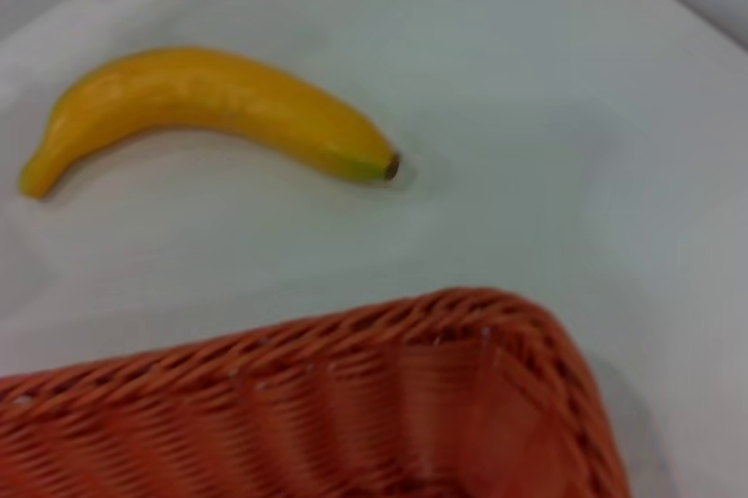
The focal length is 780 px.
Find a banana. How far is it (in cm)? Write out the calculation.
Pixel: (211, 108)
Endpoints: (46, 126), (358, 110)
Size in pixels = √((358 - 46)² + (126 - 110)²) = 312 px
Real size ≈ 13.8 cm
Depth = focal length · real size / size in pixels = 780 · 13.8 / 312 = 34.5 cm
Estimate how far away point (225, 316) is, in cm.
33.4
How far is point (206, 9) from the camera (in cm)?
43.0
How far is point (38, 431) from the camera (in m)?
0.247
